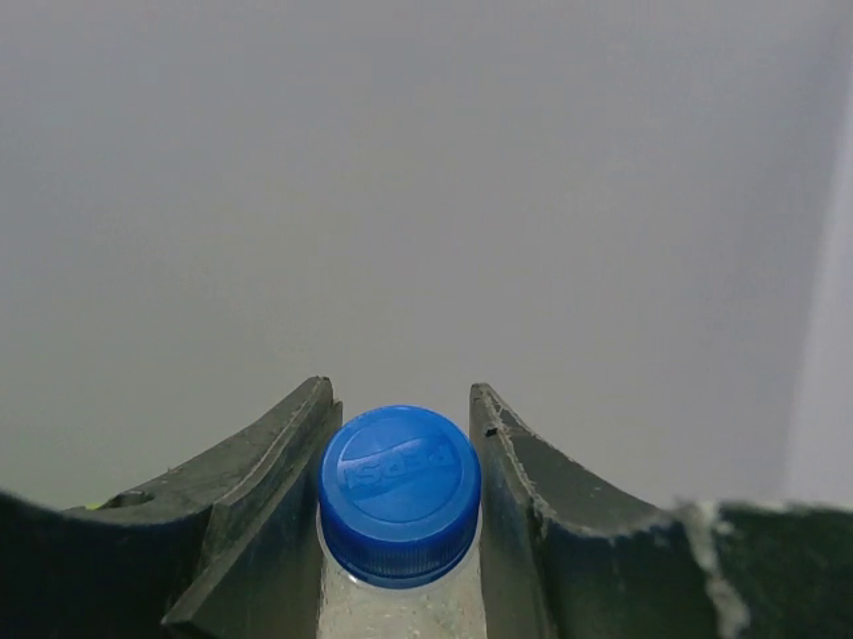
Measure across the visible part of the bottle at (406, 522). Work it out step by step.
Real size ~ 2.9 cm
Opposite edges: (319, 522), (477, 522)
Apparent size = 477 - 319 = 158 px
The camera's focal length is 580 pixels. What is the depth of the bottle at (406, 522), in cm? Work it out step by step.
Depth = focal length * real size / apparent size = 580 * 2.9 / 158 = 10.6 cm
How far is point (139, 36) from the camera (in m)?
0.516
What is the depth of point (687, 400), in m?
0.832
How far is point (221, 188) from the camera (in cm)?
57.3
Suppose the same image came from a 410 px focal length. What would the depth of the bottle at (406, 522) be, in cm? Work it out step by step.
Depth = focal length * real size / apparent size = 410 * 2.9 / 158 = 7.5 cm
